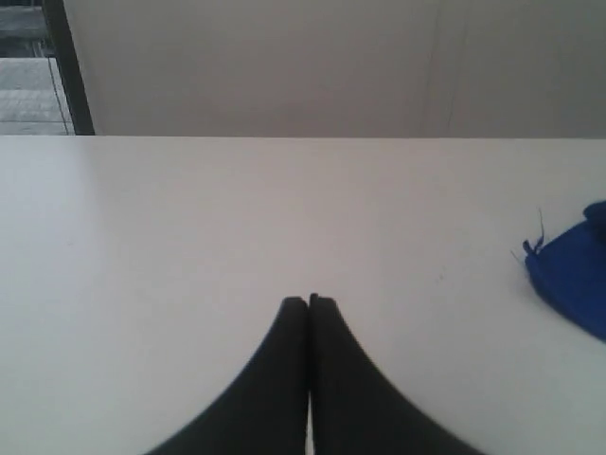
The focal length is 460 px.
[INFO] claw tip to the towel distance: 39 cm.
